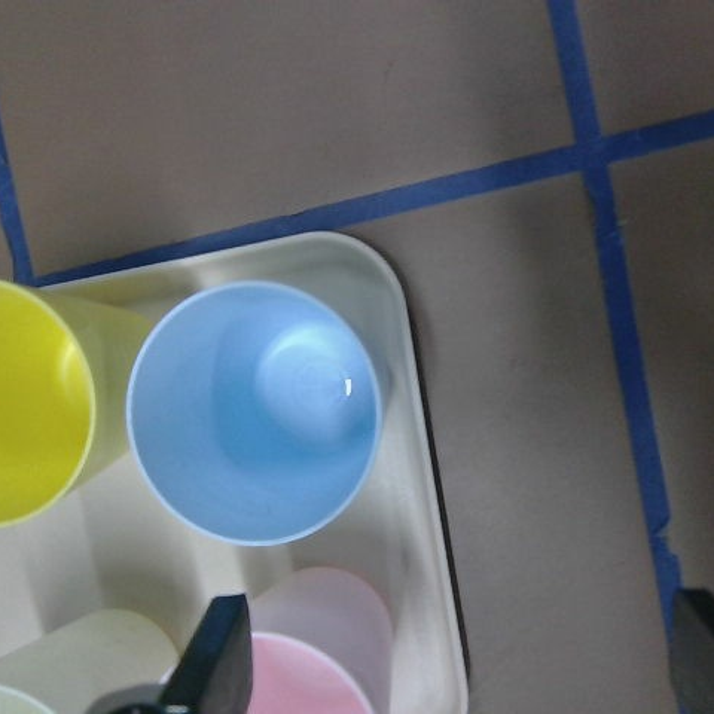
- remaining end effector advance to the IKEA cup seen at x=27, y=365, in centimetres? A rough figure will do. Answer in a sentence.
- The IKEA cup seen at x=27, y=365 lies ahead of the gripper tips, along the gripper axis, by 11 centimetres.
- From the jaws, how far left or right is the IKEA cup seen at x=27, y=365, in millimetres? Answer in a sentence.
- The lateral offset of the IKEA cup seen at x=27, y=365 from the gripper fingertips is 160 millimetres left.
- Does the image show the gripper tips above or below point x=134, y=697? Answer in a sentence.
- The gripper tips appear above point x=134, y=697 in the image.
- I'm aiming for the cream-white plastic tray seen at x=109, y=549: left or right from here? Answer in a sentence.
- Relative to the gripper, the cream-white plastic tray seen at x=109, y=549 is on the left.
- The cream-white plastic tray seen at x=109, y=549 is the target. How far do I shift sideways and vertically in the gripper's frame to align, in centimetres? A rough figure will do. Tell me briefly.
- It's 14 centimetres left and 4 centimetres down.
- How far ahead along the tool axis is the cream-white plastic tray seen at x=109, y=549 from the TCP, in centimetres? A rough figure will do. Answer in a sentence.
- In the pointing direction, the distance still to close between the jaws and the cream-white plastic tray seen at x=109, y=549 is 13 centimetres.
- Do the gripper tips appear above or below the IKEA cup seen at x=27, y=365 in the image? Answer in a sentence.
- The gripper tips appear below the IKEA cup seen at x=27, y=365 in the image.
